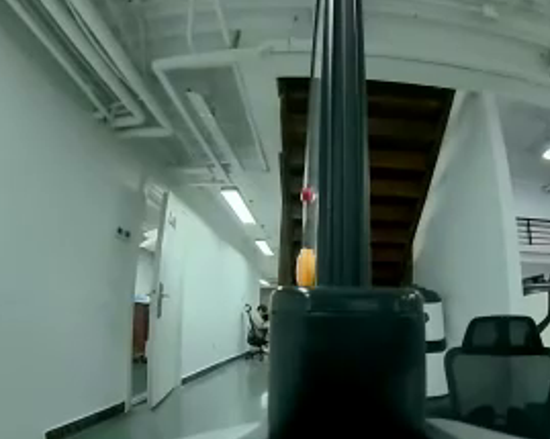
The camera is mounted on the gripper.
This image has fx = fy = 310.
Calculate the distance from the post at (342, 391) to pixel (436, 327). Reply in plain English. distance from the post at (342, 391) to pixel (436, 327) is roughly 2.4 meters
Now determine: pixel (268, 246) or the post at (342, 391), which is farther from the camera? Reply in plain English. Seen from the camera, of pixel (268, 246) and the post at (342, 391) the further one is pixel (268, 246).
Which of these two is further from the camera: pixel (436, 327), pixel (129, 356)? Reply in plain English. In this photo, of pixel (436, 327) and pixel (129, 356), the more distant one is pixel (129, 356).
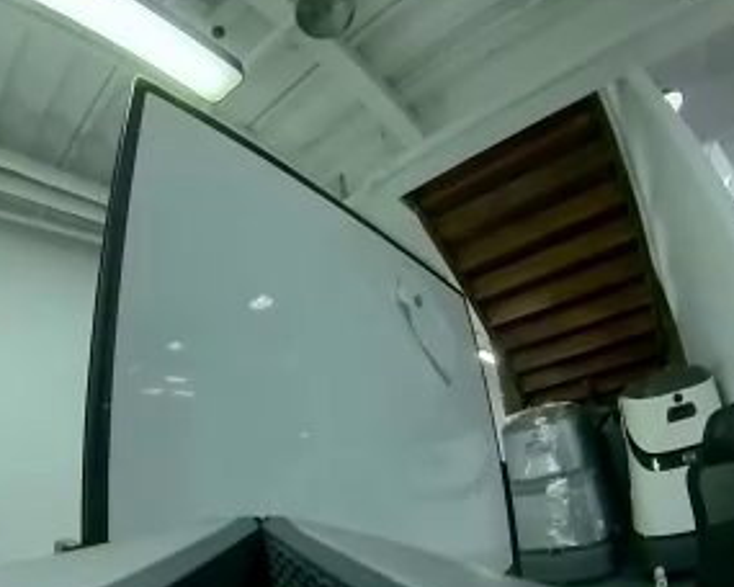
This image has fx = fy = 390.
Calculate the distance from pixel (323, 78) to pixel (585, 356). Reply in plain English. distance from pixel (323, 78) to pixel (585, 356) is roughly 2.7 meters
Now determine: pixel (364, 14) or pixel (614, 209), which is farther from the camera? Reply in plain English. Seen from the camera, of pixel (364, 14) and pixel (614, 209) the further one is pixel (614, 209).
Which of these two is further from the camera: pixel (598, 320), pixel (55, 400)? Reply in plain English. In this photo, of pixel (598, 320) and pixel (55, 400), the more distant one is pixel (598, 320).
